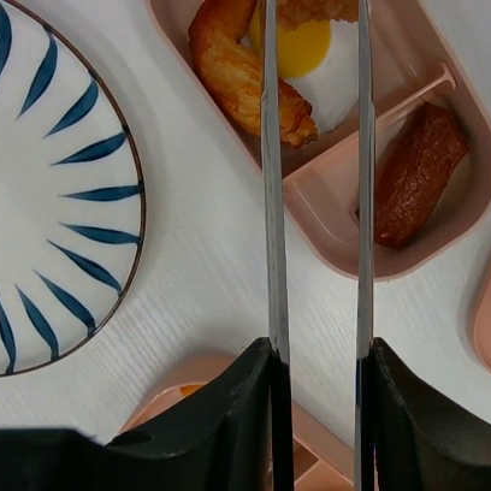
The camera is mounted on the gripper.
Is my end effector aligned on the fried egg at pixel (317, 53) inside 1.4 centimetres?
1) Yes
2) No
=> 2
Teleop check — nudging the hand 9 centimetres forward, would it still be short of the pink tray at pixel (419, 71)?
1) No
2) Yes
=> 2
After a 40 centimetres push forward along its pointing axis, is the end effector still shy of the fried egg at pixel (317, 53)?
1) Yes
2) No
=> 2
Is the target, the brown sausage at pixel (432, 145), left or right of where the fingers are?
1) right
2) left
=> 1
Compute the distance from the fingertips to the striped plate at pixel (36, 191).
1) 4.7 centimetres
2) 9.5 centimetres
3) 19.4 centimetres
4) 2.3 centimetres
=> 3
